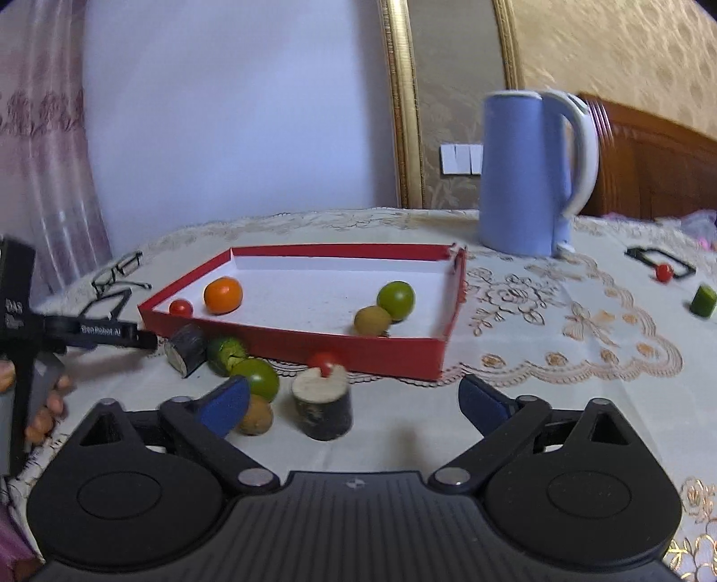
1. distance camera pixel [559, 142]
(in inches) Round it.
approximately 14 in
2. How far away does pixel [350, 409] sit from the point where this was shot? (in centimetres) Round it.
approximately 19 cm
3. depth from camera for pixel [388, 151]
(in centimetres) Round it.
approximately 98 cm
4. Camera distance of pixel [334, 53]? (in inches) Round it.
approximately 34 in
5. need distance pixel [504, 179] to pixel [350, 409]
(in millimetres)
approximately 371 mm
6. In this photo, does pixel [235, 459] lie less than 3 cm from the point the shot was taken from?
no
